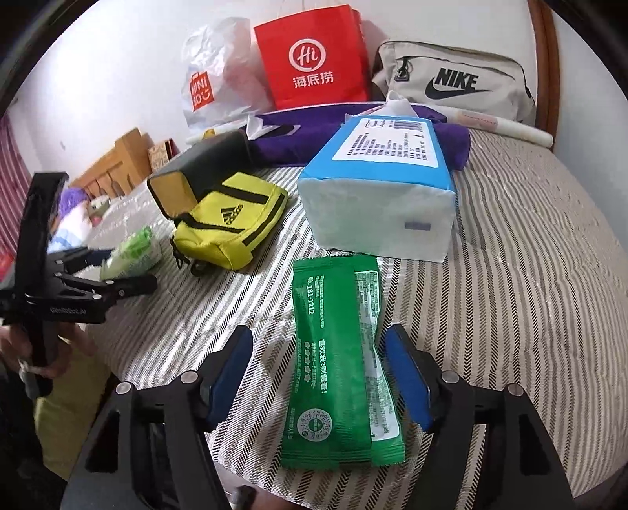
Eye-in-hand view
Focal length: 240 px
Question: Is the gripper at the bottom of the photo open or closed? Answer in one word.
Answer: Open

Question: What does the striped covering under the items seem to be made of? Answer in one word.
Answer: Fabric

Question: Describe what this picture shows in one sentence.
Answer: A black gripper with blue pads reaches toward a green packet on a striped cover, with a tissue pack, a yellow pouch and several bags behind it and a second gripper on the left.

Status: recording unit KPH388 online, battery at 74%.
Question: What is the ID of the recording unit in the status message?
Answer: KPH388

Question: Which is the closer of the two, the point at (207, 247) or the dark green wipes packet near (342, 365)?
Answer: The dark green wipes packet near (342, 365).

